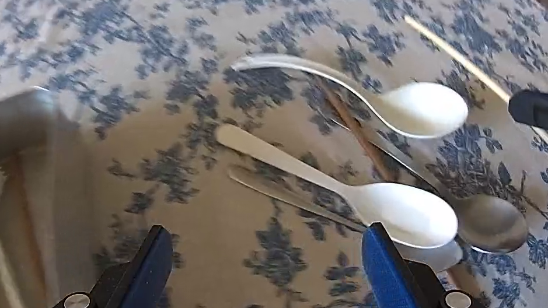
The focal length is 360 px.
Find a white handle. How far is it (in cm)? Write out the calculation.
Pixel: (228, 136)
Opposite edges: (216, 129), (345, 190)
Size in the image = √((345 - 216)² + (190 - 129)²) = 143 px
Actual size ≈ 9.0 cm
Distance = focal length × actual size / size in the image = 360 × 9.0 / 143 = 22.7 cm
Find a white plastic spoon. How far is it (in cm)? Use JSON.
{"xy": [416, 217], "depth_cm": 18.4}
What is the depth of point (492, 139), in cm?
23.0
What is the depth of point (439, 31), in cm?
31.4
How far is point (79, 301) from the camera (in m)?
0.072
